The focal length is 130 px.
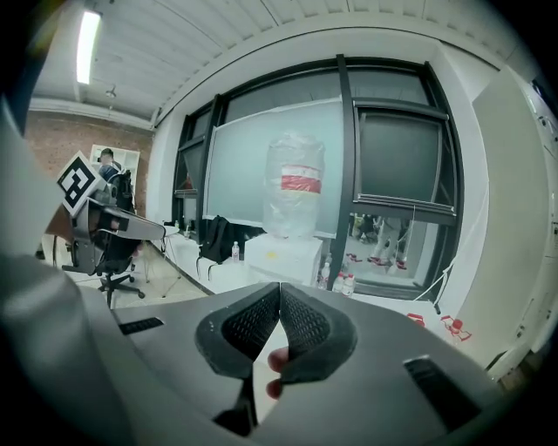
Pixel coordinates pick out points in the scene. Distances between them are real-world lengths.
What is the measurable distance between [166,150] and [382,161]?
2.994 metres

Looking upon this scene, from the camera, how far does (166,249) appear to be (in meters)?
1.640

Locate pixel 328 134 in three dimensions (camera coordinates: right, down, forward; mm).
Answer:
(392, -686, 946)

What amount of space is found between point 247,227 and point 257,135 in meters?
0.995

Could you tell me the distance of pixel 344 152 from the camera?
84.3 cm

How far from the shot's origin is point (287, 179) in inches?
19.23

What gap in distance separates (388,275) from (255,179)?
1502mm

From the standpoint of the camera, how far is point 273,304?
0.302 feet

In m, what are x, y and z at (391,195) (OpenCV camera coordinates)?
(0.792, -0.160, 0.770)

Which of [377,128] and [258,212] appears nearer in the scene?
[377,128]

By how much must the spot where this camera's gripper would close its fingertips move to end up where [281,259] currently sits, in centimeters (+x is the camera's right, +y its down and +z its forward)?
(0.9, 10.1, 37.4)

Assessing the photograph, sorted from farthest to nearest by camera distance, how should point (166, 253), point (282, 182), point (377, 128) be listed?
point (166, 253) > point (377, 128) > point (282, 182)

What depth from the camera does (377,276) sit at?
2.957 feet

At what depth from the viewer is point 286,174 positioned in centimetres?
48.8

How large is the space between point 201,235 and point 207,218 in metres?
0.262

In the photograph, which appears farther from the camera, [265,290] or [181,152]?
[181,152]

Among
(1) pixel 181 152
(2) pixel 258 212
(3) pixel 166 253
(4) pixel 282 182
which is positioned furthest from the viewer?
(1) pixel 181 152

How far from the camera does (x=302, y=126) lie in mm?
1034

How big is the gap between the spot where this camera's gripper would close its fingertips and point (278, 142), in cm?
52.7

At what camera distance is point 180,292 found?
3.661ft

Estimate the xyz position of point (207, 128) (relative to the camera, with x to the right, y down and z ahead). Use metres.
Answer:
(-1.018, -1.243, 1.486)

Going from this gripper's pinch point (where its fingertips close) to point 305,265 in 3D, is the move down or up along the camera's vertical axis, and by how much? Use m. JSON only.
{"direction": "down", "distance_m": 0.114}

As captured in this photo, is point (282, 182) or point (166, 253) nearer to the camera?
point (282, 182)

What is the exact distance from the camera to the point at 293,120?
106.8 centimetres

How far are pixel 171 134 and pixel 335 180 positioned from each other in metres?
2.786

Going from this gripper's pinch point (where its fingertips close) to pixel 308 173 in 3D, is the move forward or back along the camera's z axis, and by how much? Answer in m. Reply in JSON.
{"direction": "forward", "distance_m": 0.378}

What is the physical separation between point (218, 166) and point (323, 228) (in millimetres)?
1425
